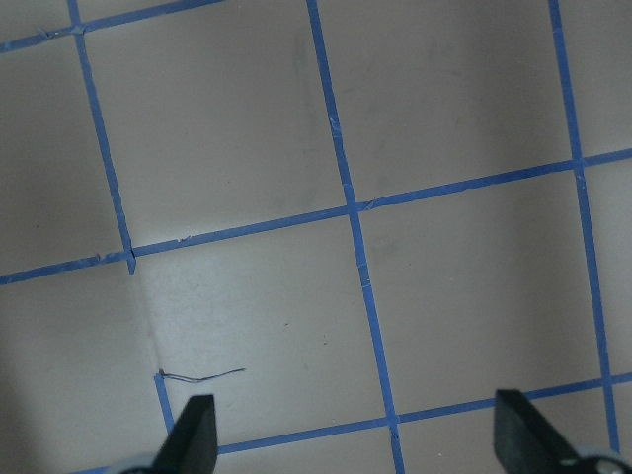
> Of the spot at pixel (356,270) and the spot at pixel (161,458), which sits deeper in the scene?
The spot at pixel (356,270).
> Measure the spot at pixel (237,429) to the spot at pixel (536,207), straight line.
40.7 cm.
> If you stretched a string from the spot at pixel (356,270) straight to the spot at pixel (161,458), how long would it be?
39.3 cm.
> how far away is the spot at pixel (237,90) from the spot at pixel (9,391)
42.8 cm.
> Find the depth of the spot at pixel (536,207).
48.3 cm.
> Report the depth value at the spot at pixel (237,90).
47.9 cm.
